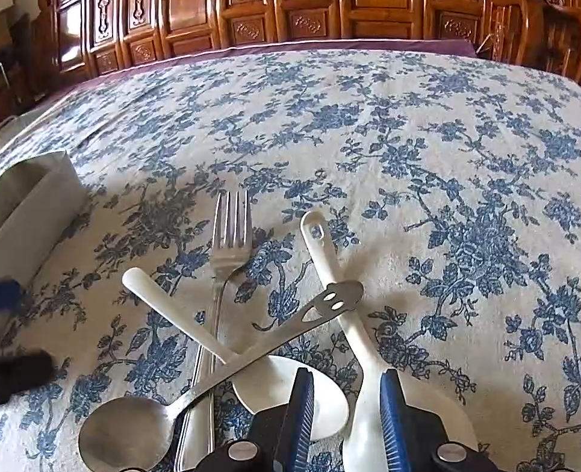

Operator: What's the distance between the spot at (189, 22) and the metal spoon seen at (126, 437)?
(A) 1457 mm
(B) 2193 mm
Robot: A
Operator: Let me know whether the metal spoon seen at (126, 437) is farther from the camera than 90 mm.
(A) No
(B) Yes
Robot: B
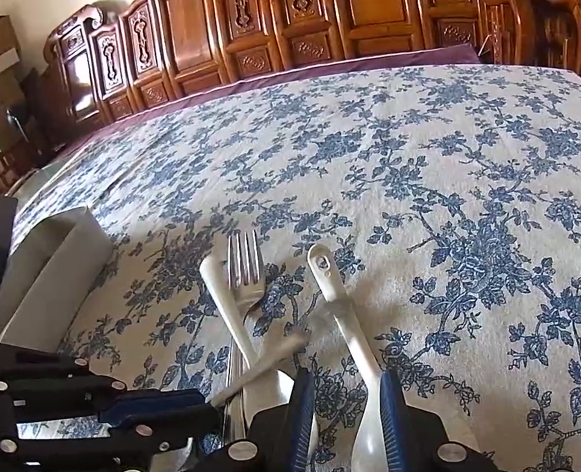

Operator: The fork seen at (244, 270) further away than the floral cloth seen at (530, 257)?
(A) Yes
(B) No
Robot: A
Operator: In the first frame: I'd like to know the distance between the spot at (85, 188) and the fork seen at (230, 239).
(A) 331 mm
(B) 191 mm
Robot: B
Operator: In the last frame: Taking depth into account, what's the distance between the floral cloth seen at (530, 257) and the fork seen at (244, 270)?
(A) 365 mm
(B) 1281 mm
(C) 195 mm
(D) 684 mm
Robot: C
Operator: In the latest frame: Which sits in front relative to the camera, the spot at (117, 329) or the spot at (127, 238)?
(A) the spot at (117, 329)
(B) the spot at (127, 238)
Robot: A
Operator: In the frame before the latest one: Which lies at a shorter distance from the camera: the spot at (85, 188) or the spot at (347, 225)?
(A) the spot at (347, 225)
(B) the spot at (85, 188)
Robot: A
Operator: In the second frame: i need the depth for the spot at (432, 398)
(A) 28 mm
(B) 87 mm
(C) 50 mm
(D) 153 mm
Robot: D
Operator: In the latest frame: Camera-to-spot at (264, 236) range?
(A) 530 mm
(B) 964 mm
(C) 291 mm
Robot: C
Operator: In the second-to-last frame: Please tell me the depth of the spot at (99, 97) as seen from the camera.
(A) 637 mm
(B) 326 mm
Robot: A
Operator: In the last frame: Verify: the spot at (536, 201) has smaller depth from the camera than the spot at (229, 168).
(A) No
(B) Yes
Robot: B
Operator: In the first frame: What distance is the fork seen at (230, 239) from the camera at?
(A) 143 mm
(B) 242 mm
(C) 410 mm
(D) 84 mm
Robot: B
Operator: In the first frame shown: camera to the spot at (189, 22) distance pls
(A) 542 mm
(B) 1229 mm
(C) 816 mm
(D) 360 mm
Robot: B
